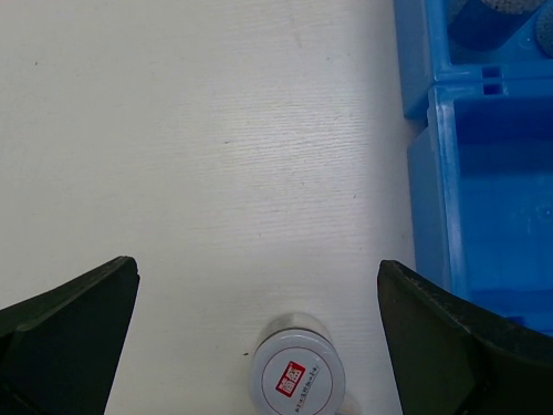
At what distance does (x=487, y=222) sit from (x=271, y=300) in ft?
0.632

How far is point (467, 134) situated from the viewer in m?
0.341

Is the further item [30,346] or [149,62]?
[149,62]

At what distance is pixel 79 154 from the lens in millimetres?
382

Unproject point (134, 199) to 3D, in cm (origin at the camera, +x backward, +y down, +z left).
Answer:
(-37.6, -0.7, 12.4)

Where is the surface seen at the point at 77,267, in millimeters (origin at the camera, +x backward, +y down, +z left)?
(-372, 52, 172)

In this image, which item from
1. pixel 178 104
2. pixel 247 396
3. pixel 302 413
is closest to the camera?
pixel 302 413

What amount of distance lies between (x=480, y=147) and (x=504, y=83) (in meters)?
0.112

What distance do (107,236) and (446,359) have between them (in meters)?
0.338

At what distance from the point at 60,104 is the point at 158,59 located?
0.098 metres

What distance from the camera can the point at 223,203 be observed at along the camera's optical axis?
0.374 m

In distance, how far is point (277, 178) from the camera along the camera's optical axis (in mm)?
375

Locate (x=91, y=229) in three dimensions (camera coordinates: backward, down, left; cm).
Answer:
(-37.5, 1.9, 16.2)

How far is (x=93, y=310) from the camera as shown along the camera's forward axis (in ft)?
0.377

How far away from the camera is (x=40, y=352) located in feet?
0.291

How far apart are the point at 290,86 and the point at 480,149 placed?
171 mm

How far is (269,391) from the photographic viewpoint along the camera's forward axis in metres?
0.265

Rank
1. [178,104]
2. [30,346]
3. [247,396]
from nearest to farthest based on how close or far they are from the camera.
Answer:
[30,346]
[247,396]
[178,104]

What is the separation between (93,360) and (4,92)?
370mm

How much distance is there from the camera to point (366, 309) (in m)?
0.362

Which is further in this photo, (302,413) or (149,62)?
(149,62)

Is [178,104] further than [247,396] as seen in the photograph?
Yes

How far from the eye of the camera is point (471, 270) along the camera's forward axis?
360 mm
